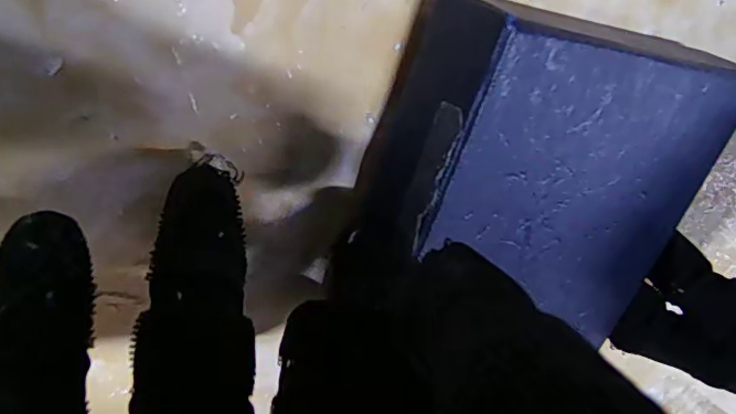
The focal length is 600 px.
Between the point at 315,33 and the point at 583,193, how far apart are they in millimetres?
95

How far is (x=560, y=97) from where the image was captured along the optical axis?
151mm

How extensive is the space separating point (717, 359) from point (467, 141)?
0.554 feet

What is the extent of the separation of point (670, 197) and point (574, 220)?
5.1cm

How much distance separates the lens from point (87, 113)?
0.401 feet

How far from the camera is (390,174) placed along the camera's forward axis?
17.1 centimetres

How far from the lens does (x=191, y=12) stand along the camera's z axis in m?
0.12

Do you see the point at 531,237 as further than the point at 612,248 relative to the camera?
No

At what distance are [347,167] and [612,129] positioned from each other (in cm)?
7.7

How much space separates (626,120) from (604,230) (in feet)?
0.15

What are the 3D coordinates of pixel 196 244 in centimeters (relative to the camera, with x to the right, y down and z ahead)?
(-2.9, 0.6, 10.2)

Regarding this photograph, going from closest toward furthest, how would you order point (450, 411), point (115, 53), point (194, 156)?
point (450, 411) < point (115, 53) < point (194, 156)

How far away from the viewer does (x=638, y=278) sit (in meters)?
0.24

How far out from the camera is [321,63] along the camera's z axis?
0.15 meters

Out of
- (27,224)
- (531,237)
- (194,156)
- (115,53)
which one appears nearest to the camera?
(27,224)

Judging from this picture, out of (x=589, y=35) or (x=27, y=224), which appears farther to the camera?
(x=589, y=35)

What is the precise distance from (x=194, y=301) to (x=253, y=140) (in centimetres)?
5.8

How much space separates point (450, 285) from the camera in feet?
0.28

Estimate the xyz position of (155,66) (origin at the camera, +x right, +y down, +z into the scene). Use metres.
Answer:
(-0.045, -0.030, 0.125)

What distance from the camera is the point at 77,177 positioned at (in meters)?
0.13

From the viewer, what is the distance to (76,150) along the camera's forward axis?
125mm

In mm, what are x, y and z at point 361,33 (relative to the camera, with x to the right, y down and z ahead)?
(-2, -43, 148)

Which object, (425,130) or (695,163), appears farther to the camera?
(695,163)
